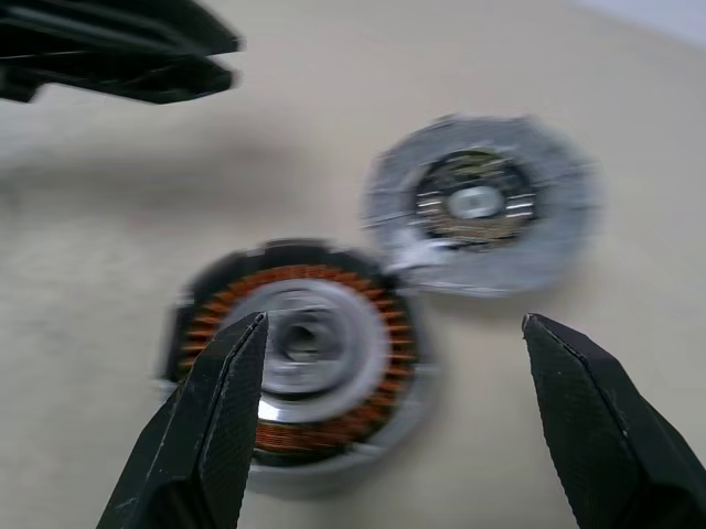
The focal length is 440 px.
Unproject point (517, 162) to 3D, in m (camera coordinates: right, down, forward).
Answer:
(0.071, -0.043, 0.190)

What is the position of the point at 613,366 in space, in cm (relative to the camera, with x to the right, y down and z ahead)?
(4.7, 1.9, 7.8)

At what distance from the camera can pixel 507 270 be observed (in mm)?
166

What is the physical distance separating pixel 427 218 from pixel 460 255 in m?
0.023

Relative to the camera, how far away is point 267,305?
16.7 centimetres

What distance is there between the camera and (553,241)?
16.8cm

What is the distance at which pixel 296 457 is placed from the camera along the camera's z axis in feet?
0.459

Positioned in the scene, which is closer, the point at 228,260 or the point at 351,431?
the point at 351,431

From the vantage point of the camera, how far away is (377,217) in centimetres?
18.9

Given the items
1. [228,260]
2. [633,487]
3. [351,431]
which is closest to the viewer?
[633,487]

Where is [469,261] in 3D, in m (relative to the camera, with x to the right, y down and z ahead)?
(0.046, 0.000, 0.172)

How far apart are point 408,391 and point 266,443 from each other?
0.163ft

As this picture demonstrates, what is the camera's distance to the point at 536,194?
0.593 feet

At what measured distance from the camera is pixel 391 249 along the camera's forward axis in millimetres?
179

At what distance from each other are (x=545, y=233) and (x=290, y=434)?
0.392 feet

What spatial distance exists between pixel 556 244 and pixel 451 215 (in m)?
0.042

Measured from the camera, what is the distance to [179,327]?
15.6 cm

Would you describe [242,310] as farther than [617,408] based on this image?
Yes

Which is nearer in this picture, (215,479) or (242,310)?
(215,479)

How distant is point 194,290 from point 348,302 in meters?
0.059

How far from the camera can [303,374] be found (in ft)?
0.482

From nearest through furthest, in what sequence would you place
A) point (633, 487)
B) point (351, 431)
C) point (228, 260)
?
point (633, 487)
point (351, 431)
point (228, 260)

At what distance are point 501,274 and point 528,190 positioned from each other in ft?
0.140
